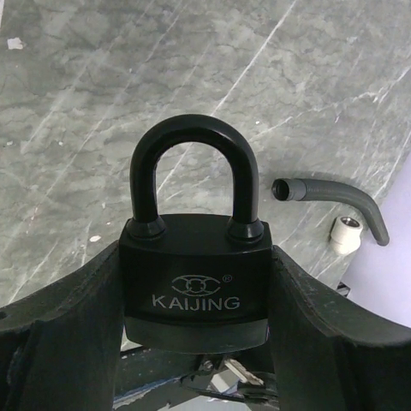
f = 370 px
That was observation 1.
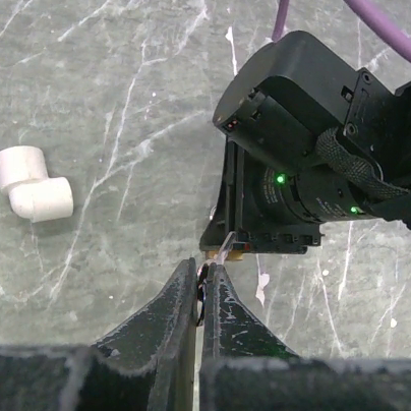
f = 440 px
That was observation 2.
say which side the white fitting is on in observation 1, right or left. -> right
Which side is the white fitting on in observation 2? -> left
